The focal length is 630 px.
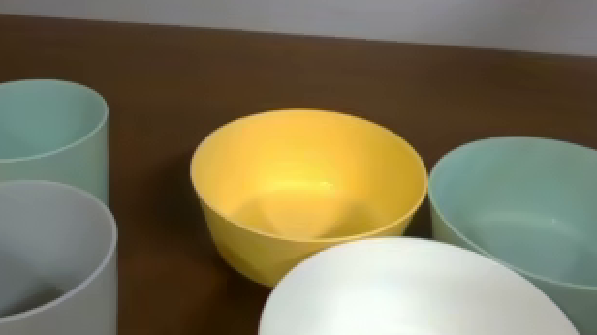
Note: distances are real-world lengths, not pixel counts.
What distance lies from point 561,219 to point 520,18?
267 millimetres

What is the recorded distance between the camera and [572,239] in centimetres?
35.4

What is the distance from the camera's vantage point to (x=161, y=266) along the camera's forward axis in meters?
0.33

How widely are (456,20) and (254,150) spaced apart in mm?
296

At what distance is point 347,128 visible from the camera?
36.6cm

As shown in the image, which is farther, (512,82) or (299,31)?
(299,31)

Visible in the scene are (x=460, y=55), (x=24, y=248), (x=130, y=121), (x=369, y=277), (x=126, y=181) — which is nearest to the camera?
(x=24, y=248)

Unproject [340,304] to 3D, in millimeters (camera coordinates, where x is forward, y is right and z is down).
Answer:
(270, 17, 60)

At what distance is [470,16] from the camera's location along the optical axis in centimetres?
57.6

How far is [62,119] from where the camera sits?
0.31 metres

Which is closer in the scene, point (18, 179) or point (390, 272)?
point (18, 179)

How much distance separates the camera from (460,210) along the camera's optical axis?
0.35 m

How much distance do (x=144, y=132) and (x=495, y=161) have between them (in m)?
0.23

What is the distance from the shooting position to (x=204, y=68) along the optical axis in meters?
0.53

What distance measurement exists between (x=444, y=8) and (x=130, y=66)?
276 mm

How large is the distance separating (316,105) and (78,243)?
272 millimetres

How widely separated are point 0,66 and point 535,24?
0.46 metres

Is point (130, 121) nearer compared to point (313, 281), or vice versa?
point (313, 281)

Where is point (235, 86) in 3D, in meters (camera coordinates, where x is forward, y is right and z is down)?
(0.507, -0.051, -0.064)

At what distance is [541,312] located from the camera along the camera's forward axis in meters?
0.24

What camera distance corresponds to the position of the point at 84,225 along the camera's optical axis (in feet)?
0.77

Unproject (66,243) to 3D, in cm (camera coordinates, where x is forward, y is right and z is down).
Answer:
(24.5, -9.4, 3.0)

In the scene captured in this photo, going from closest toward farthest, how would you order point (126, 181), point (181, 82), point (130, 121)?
point (126, 181) → point (130, 121) → point (181, 82)
